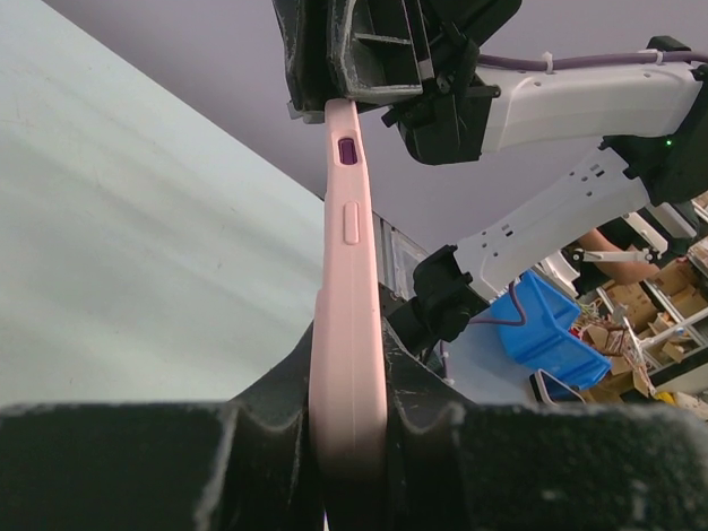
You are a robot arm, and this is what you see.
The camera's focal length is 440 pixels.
(1) Work out how far point (379, 492) is from the camera's viewpoint. Reply in plain English.
Solution: The estimated depth of point (379, 492) from the camera is 2.8 in.
(2) Measured from the camera, is point (9, 136) farther than point (52, 354)? (Y/N)
Solution: Y.
(3) What's the camera's distance to point (361, 414)? Reply in plain English.
Solution: From the viewpoint of this photo, point (361, 414) is 2.7 in away.
(4) Which is at less depth: point (72, 339) or point (495, 364)? Reply in plain English.
Solution: Measured from the camera, the closer of point (72, 339) and point (495, 364) is point (72, 339).
(5) Point (560, 19): less than 40 in from camera? (Y/N)
Solution: Y.
(6) How far is it from point (379, 492) over to point (361, 414)? Reply in plain English.
Solution: The straight-line distance between point (379, 492) and point (361, 414) is 0.5 in.
